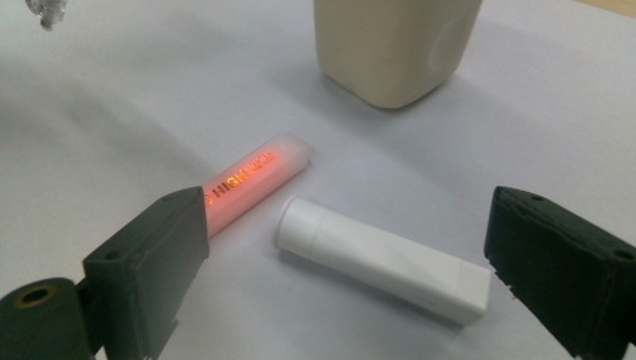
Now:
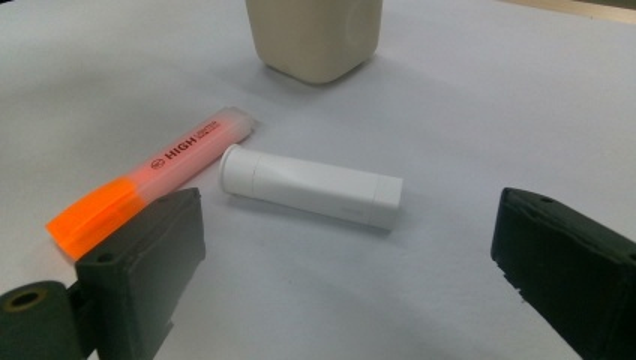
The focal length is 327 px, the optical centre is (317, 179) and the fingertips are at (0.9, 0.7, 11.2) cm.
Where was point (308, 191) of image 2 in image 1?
[375, 269]
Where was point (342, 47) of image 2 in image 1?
[422, 72]
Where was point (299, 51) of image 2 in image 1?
[370, 73]
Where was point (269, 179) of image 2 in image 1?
[332, 248]
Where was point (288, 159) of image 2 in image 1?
[354, 222]
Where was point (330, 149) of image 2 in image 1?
[397, 198]
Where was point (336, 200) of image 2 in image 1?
[408, 285]
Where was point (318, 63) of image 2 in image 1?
[391, 88]
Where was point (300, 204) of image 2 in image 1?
[363, 278]
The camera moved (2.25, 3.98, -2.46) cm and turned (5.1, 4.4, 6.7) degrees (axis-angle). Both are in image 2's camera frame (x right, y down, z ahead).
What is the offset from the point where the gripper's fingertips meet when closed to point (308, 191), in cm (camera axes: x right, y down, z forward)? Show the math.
Match in image 1: (375, 269)
Lens distortion: small
With the camera's turn undone = (375, 269) rotated by (-5.1, -4.4, -6.7) degrees = (363, 294)
Disparity in y = 294 - 191 = 103 px
Pixels from centre = 294 - 179 = 115 px
Depth = (focal length · move down - pixels from centre · move ahead) / disparity = (327 · 3.98 - 115 · (-2.46)) / 103 = (1301.46 - (-282.9)) / 103 = 1584.36 / 103 = 15.4 cm
Right of the camera = (x - centre x) · depth / focal length = (308 - 317) · 15.4 / 327 = -0.4 cm
Down from the camera = (y - centre y) · depth / focal length = (191 - 179) · 15.4 / 327 = 0.6 cm
From the fingertips = (right, down, depth) - fingertips = (-0.4, 0.6, 15.4) - (0.9, 0.7, 11.2) = (-1.3, -0.1, 4.2) cm
Between the fingers? no
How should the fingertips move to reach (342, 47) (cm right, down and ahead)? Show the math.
Match in image 1: (422, 72)
Lens distortion: small
With the camera's turn undone = (422, 72) rotated by (-5.1, -4.4, -6.7) degrees = (382, 96)
Disparity in y = 96 - 47 = 49 px
Pixels from centre = 96 - 179 = -83 px
Depth = (focal length · move down - pixels from centre · move ahead) / disparity = (327 · 3.98 - (-83) · (-2.46)) / 49 = (1301.46 - 204.18) / 49 = 1097.28 / 49 = 22.4 cm
Right of the camera = (x - centre x) · depth / focal length = (342 - 317) · 22.4 / 327 = 1.7 cm
Down from the camera = (y - centre y) · depth / focal length = (47 - 179) · 22.4 / 327 = -9.0 cm
From the fingertips = (right, down, depth) - fingertips = (1.7, -9.0, 22.4) - (0.9, 0.7, 11.2) = (0.8, -9.7, 11.2) cm
Between the fingers? no
